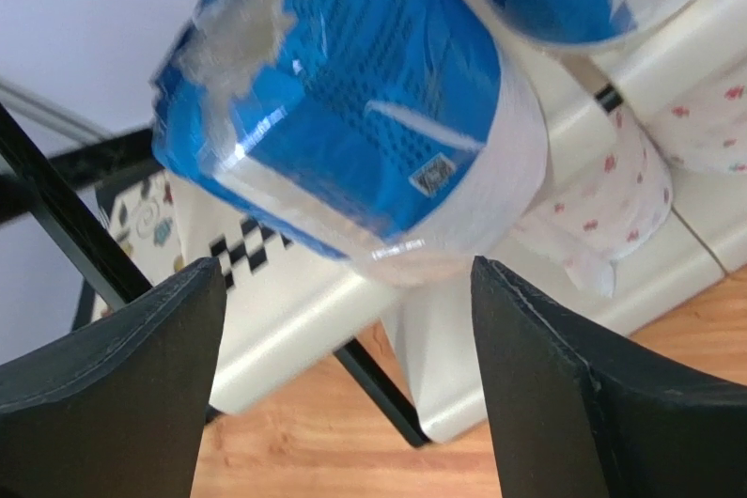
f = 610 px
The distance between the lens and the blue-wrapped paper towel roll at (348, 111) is 193 millimetres.
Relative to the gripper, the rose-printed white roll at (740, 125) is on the right.
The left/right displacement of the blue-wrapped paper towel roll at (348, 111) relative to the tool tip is 1 millimetre to the right.
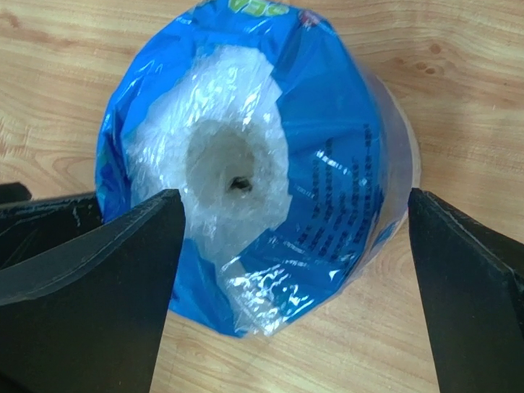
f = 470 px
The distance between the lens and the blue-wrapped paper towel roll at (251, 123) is 141 millimetres.
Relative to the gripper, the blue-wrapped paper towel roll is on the left.
